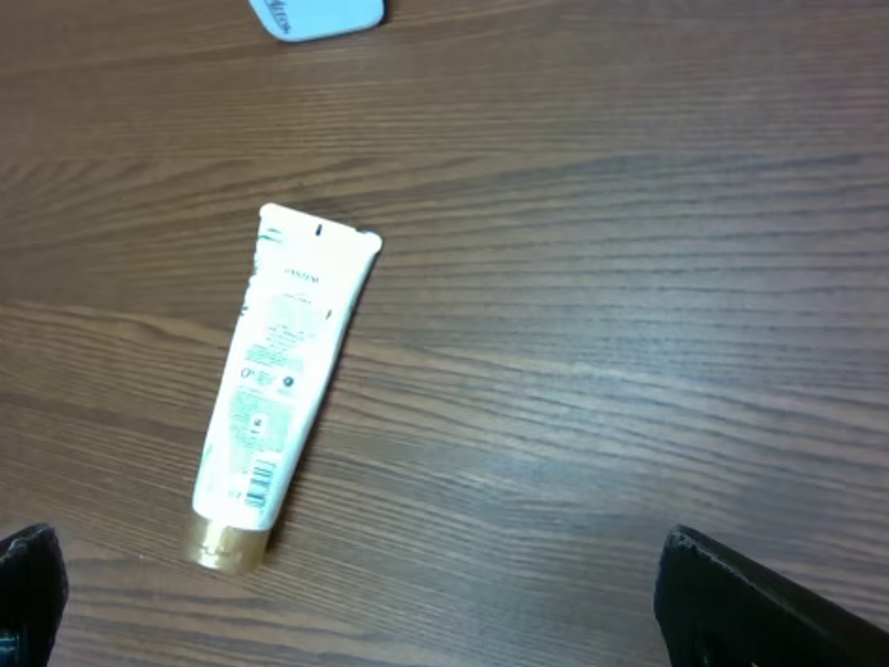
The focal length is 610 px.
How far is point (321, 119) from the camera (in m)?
0.418
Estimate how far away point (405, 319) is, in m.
0.369
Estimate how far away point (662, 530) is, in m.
0.299
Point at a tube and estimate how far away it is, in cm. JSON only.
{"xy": [315, 255], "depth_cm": 37.4}
